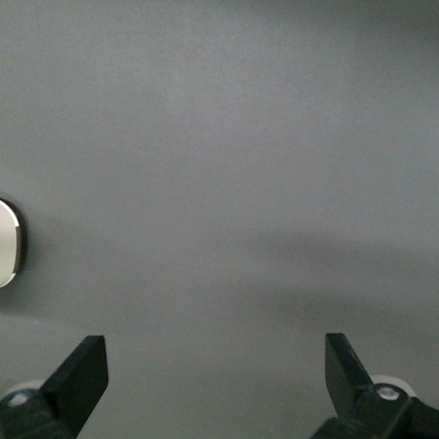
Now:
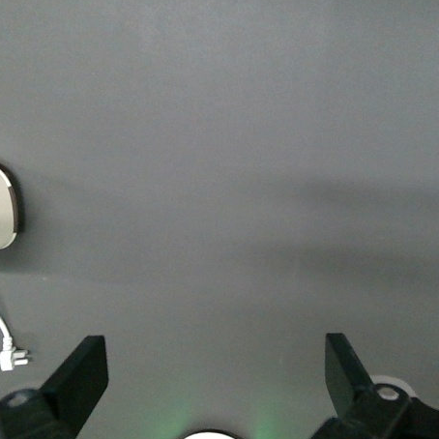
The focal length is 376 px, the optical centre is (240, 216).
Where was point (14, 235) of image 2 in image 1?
[13, 275]
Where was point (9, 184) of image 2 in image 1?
[17, 223]
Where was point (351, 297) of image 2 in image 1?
hidden
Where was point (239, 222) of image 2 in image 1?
[243, 282]
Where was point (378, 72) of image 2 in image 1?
[387, 151]
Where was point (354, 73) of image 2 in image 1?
[364, 151]
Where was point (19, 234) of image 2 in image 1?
[18, 275]
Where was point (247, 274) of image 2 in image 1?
[245, 334]
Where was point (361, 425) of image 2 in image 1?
on the gripper
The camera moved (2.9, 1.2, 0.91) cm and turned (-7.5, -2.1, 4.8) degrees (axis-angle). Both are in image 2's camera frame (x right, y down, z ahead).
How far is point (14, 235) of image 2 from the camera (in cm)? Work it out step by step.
Match in image 1: (13, 275)
Lens distortion: small
With the camera's turn undone = (13, 275) rotated by (7.5, 2.1, -4.8) degrees = (38, 242)
Shift in x = 38 - 14 = 24 px
Pixels from centre = 38 - 240 = -202 px
Depth = (focal length * move right - pixels from centre * move ahead) / shift = (376 * 2.9 - (-202) * 0.91) / 24 = (1090.4 - (-183.82)) / 24 = 1274.22 / 24 = 53.1 cm
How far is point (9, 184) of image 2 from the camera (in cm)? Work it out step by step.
Match in image 1: (17, 223)
Lens distortion: small
With the camera's turn undone = (17, 223) rotated by (7.5, 2.1, -4.8) degrees = (34, 192)
Shift in x = 34 - 9 = 25 px
Pixels from centre = 34 - 240 = -206 px
Depth = (focal length * move right - pixels from centre * move ahead) / shift = (376 * 2.9 - (-206) * 0.91) / 25 = (1090.4 - (-187.46)) / 25 = 1277.86 / 25 = 51.1 cm
